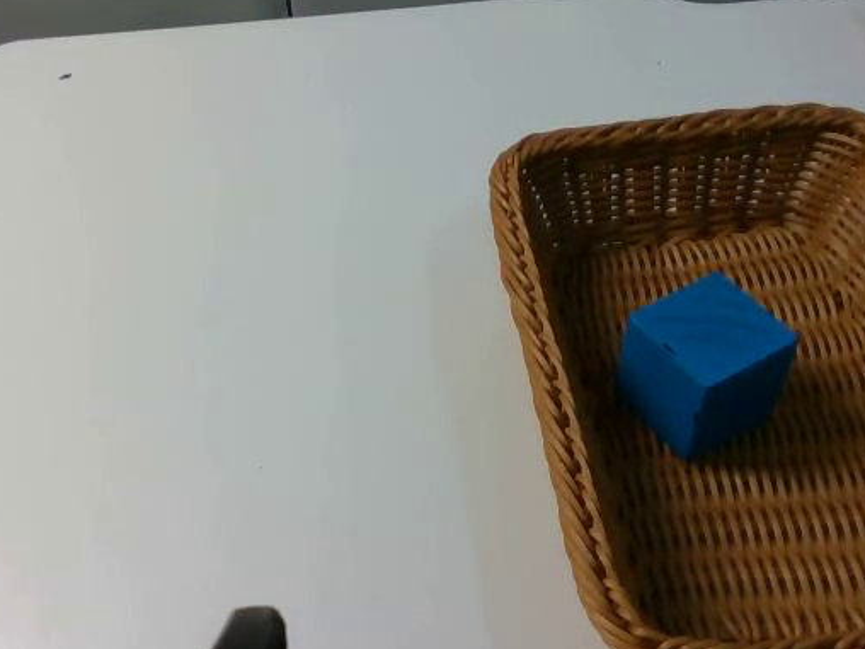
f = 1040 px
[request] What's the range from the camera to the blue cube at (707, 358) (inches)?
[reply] Approx. 17.1 inches.
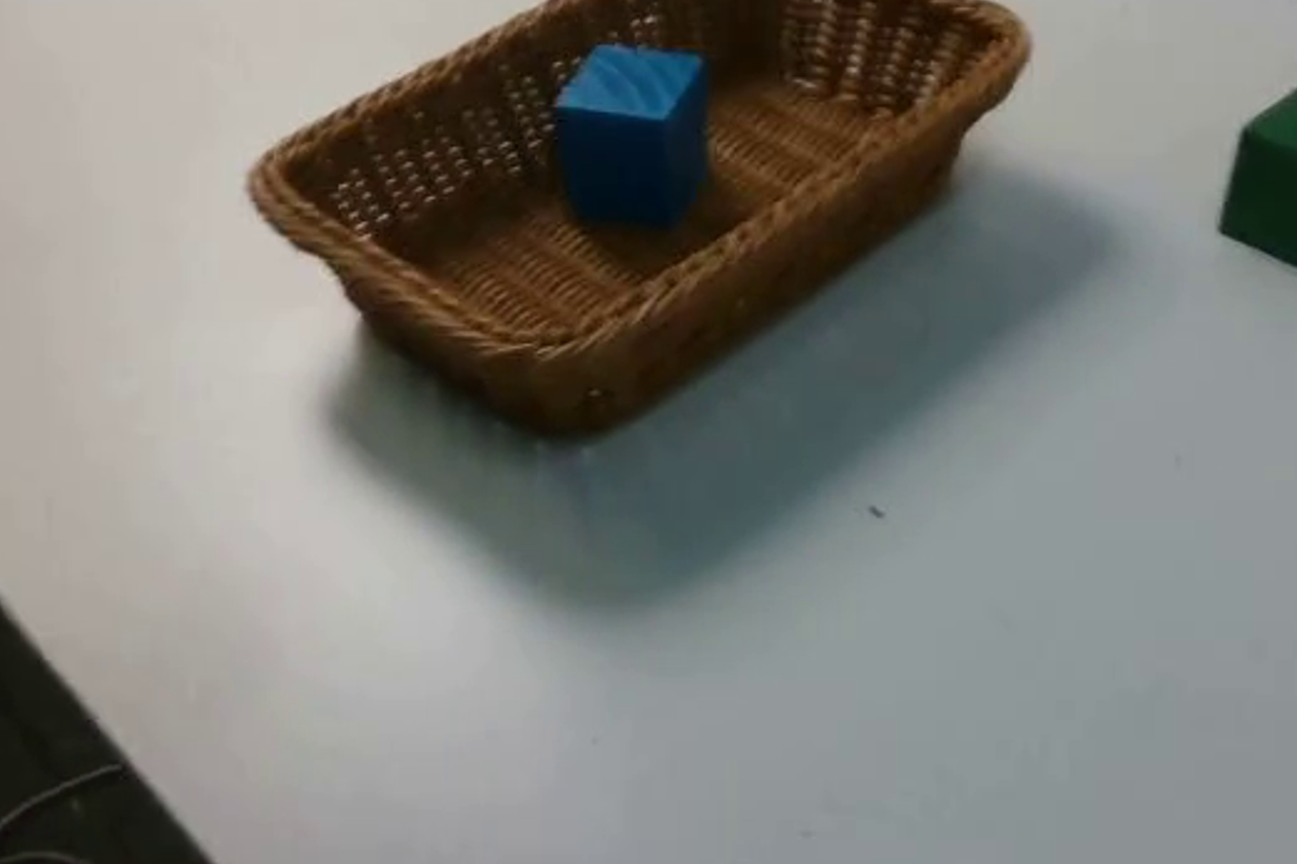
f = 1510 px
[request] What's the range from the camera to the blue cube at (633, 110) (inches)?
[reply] Approx. 24.7 inches.
